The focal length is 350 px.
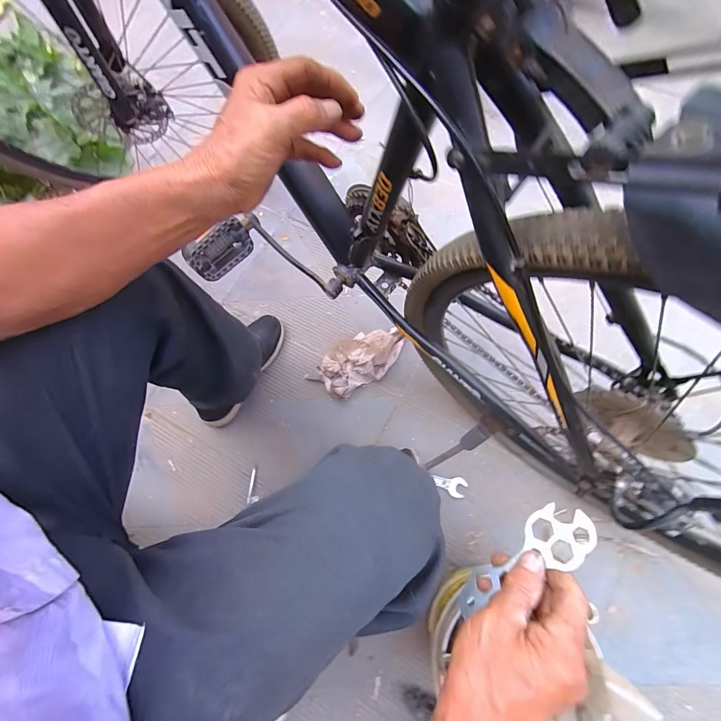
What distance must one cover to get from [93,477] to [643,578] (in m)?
0.87

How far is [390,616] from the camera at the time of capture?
286mm

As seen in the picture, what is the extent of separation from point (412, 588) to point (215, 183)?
1.104ft

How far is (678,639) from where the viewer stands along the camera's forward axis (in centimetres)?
60.4

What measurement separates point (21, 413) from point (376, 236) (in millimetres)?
409

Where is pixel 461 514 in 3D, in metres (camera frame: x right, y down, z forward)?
(0.194, 0.297, 0.679)

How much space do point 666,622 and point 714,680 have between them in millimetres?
96

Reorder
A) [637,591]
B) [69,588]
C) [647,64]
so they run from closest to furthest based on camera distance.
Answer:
[647,64], [69,588], [637,591]

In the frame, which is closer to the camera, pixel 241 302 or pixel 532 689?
pixel 532 689

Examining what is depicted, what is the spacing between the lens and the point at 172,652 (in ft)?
0.79

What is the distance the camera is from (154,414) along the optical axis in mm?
794

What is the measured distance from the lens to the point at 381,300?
1.803 feet

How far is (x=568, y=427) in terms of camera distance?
0.34 metres

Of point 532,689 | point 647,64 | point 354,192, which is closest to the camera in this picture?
point 647,64

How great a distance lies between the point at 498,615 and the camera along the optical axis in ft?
0.78

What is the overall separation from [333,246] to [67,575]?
1.486 ft

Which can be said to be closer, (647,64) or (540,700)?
(647,64)

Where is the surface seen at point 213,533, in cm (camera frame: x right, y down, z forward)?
(-12.7, 14.9, 30.4)

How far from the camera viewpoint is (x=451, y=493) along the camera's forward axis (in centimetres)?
68.9

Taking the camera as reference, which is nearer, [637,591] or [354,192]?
[354,192]

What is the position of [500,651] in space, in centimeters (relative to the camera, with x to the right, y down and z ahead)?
(8.9, 18.5, 22.4)

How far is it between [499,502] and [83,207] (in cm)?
72.7

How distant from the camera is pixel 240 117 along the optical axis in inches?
9.66
